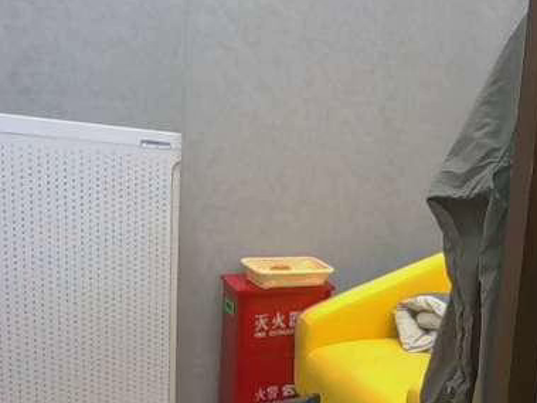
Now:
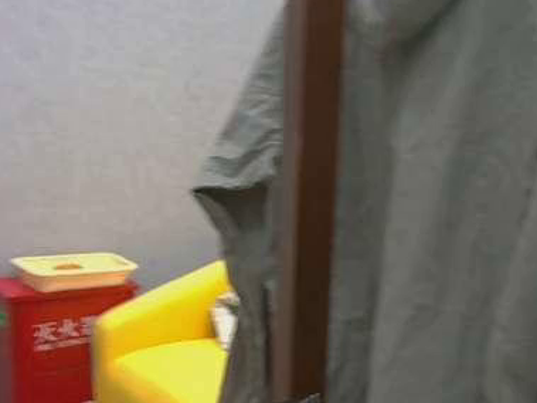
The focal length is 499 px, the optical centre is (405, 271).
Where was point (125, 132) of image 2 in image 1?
[329, 152]
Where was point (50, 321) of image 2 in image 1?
[265, 313]
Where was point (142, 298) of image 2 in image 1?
[338, 298]
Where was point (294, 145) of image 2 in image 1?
[527, 167]
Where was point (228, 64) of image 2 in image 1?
[416, 89]
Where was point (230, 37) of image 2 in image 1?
[419, 65]
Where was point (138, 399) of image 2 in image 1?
[330, 385]
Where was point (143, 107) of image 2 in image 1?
[345, 130]
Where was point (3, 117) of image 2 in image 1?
[243, 142]
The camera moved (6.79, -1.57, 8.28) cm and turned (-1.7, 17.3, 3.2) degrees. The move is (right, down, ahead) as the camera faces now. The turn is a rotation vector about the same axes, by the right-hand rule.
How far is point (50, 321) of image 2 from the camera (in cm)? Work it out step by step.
Same point in image 1: (265, 313)
Lens distortion: too large to triangulate
Depth ≈ 145.0 cm
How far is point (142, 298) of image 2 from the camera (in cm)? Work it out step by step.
Same point in image 1: (338, 298)
Lens distortion: small
Without the rotation = (338, 298) rotated by (1.7, -17.3, -3.2) degrees = (175, 293)
Disparity in x = 175 - 142 = 33 px
Pixels from centre = 175 - 405 = -230 px
Depth = (focal length · move right - pixels from centre · move ahead) / disparity = (499 · 6.79 - (-230) · 8.28) / 33 = (3388.21 - (-1904.4)) / 33 = 5292.61 / 33 = 160.4 cm
